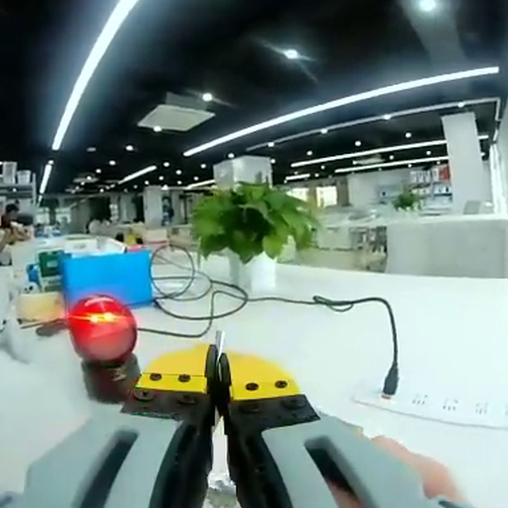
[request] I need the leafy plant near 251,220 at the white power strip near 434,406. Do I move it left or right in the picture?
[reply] right
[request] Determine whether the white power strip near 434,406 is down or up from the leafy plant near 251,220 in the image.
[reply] down
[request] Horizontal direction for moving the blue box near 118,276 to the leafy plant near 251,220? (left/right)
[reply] right
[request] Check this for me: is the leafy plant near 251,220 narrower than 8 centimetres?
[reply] no
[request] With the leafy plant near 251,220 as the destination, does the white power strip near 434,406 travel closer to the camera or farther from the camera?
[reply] farther
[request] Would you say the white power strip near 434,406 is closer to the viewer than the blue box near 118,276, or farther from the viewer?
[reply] closer
